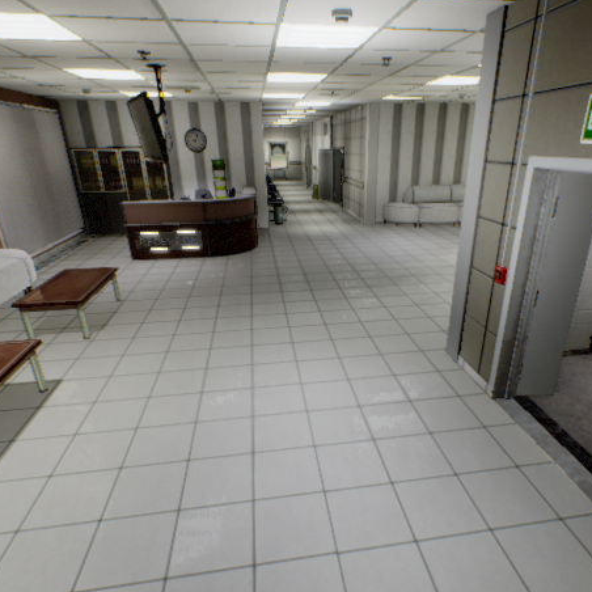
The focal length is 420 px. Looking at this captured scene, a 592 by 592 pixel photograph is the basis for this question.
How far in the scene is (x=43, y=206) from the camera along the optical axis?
9792mm

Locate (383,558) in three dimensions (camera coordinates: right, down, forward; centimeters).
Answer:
(52, 157, 235)

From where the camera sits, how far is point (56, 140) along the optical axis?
10.8 metres

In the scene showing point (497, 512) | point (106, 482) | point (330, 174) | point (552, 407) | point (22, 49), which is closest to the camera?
point (497, 512)

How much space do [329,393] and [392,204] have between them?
947cm

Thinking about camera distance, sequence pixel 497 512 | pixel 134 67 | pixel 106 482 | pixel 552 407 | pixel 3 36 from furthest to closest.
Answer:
pixel 134 67, pixel 3 36, pixel 552 407, pixel 106 482, pixel 497 512

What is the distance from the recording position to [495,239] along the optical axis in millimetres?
3749

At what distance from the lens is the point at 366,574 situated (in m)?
2.26

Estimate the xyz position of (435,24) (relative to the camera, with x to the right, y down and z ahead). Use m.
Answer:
(1.33, -2.53, 4.08)

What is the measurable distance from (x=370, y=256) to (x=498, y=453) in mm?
6508

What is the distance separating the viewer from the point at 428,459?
10.3 ft

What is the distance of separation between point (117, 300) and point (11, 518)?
4.39 meters

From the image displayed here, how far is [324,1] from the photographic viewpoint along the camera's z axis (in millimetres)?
3505

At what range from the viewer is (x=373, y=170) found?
41.0ft

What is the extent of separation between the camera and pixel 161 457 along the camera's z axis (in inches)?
131

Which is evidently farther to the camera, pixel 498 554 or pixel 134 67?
pixel 134 67

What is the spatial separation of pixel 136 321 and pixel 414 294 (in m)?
4.27

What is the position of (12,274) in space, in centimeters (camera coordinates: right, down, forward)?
(-432, -29, 685)

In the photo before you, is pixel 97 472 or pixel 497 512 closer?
pixel 497 512

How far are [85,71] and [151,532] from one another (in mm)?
6840

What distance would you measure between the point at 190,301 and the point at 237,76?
3.80 meters

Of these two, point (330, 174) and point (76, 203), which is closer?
point (76, 203)

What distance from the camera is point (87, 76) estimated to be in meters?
7.43
